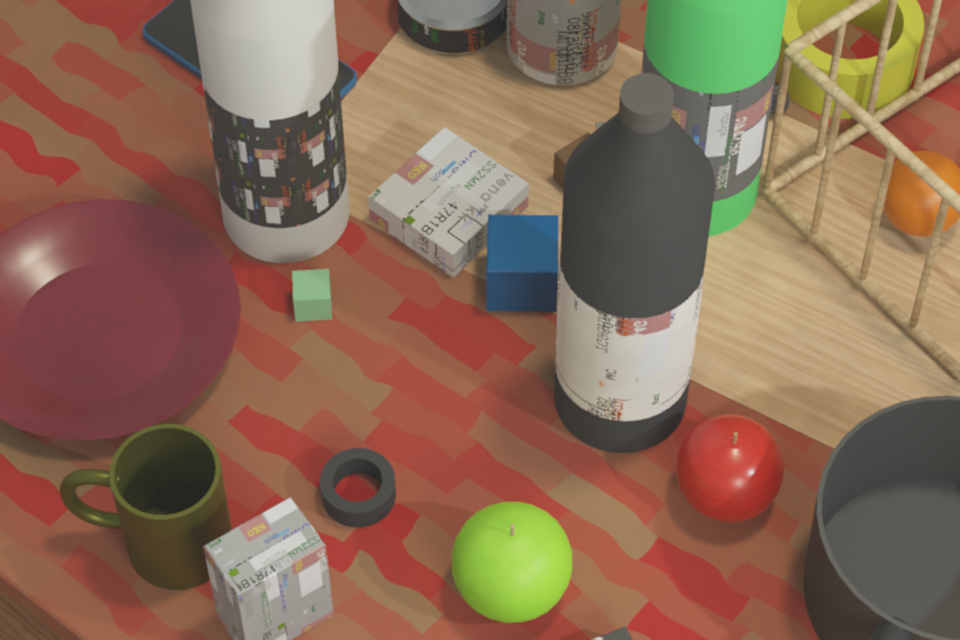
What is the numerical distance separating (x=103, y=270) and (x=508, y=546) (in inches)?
14.83

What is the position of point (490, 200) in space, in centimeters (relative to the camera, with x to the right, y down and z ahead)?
(0.7, -8.2, 163.7)

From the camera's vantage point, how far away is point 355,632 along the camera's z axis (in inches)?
58.42

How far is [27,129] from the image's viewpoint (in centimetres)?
170.9

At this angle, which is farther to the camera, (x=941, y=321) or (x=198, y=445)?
(x=941, y=321)

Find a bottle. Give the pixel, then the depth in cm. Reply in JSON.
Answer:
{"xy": [631, 273], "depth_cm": 139.0}

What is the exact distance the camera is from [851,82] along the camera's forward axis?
66.20 inches

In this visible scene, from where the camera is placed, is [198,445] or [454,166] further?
[454,166]

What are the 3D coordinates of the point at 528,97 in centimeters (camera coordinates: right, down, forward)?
(3.5, -16.0, 172.5)

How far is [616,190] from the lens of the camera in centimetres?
135.3

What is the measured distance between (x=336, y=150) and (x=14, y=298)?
24.3cm

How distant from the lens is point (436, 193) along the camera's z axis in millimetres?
1640

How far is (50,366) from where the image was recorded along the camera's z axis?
159.0 cm

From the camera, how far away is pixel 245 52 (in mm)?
1461

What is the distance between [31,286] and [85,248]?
4.6cm

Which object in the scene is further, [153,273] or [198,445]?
[153,273]

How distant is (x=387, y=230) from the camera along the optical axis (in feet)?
5.428

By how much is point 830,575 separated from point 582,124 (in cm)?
43.7

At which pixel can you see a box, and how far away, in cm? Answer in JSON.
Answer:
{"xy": [270, 576], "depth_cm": 140.4}
